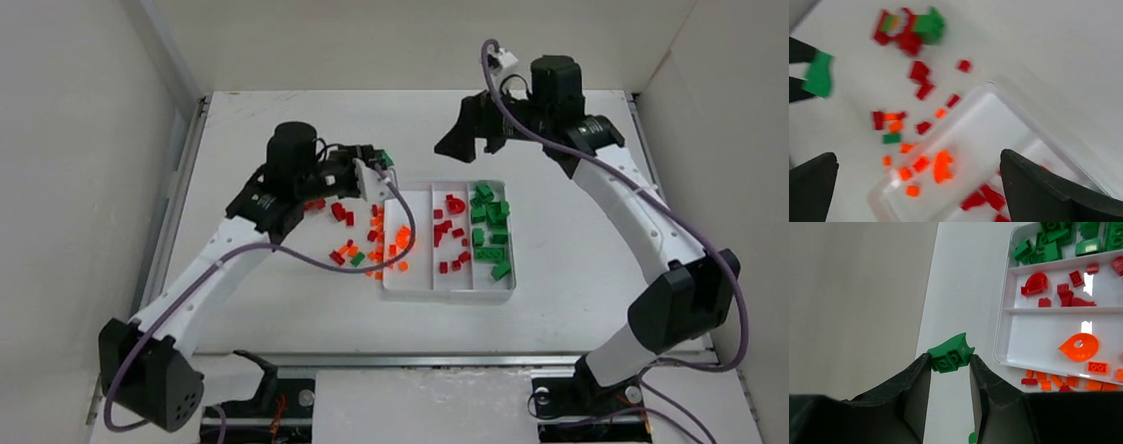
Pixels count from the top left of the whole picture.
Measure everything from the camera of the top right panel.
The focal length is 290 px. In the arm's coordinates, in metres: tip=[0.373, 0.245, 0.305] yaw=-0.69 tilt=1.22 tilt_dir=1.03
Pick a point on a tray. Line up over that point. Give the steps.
Tray: pixel (984, 129)
Spot straight below the gripper: (999, 191)
Gap right in the image ~ -0.013 m
Gap up in the image ~ 0.090 m
Image right, in the arm's axes = (cos(yaw), sin(yaw)) = (cos(-0.69), sin(-0.69)) = (0.771, -0.637)
Image up, in the arm's axes = (-sin(yaw), cos(yaw)) = (0.637, 0.771)
Move = gap right * image right + gap up * image up = -0.013 * (0.771, -0.637) + 0.090 * (0.637, 0.771) = (0.047, 0.078) m
New position = tip + move = (0.373, 0.245) + (0.047, 0.078) = (0.420, 0.323) m
Distance to move = sqrt(0.047**2 + 0.078**2) = 0.091 m
Already lined up (within 0.02 m)? 0.091 >= 0.02, so no
